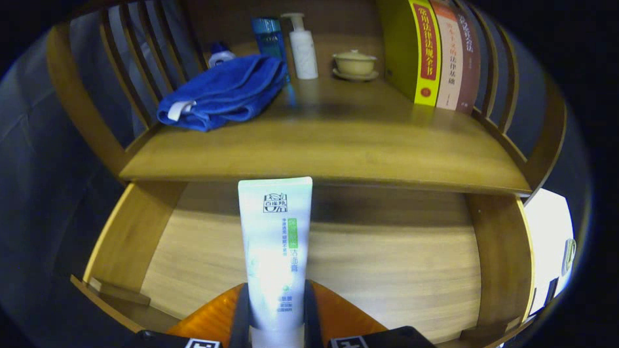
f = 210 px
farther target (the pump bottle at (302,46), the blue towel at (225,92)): pump bottle
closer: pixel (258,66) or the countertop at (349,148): countertop at (349,148)
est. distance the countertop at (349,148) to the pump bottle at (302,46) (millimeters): 307
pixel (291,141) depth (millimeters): 237
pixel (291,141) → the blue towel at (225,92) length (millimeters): 136
